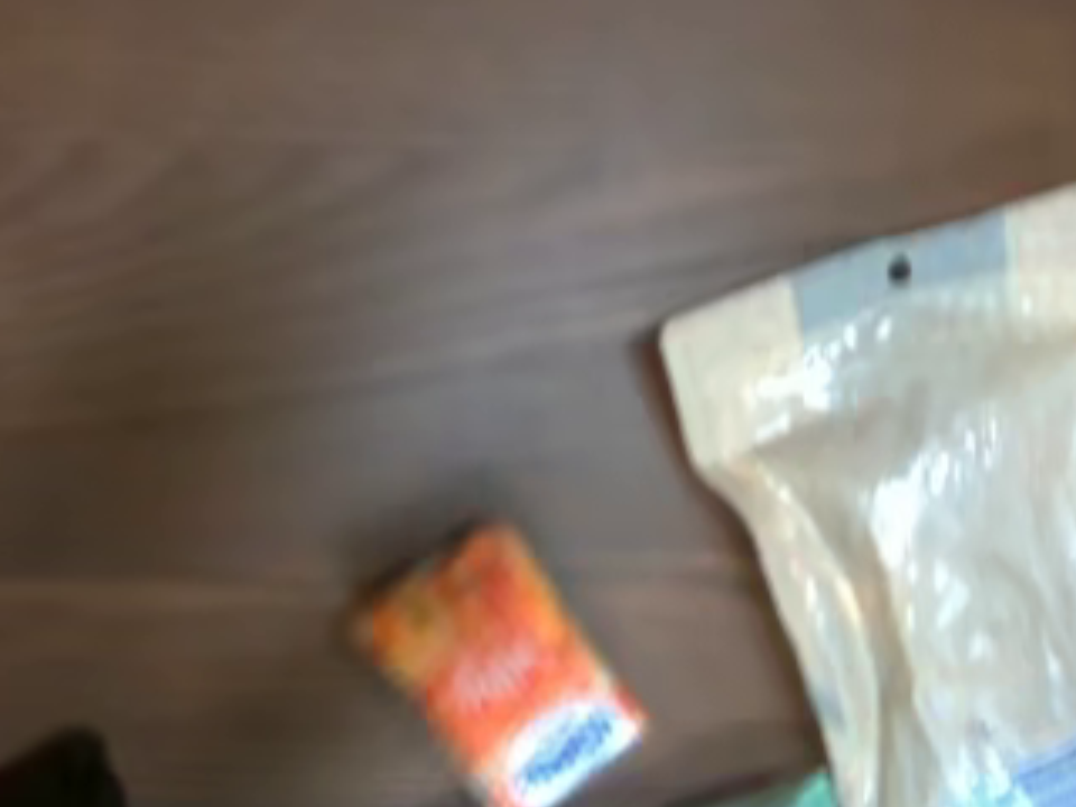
the orange packet near column 472, row 640 actual length ... 7.4 cm
the orange packet near column 472, row 640 span across ... 4.5 cm
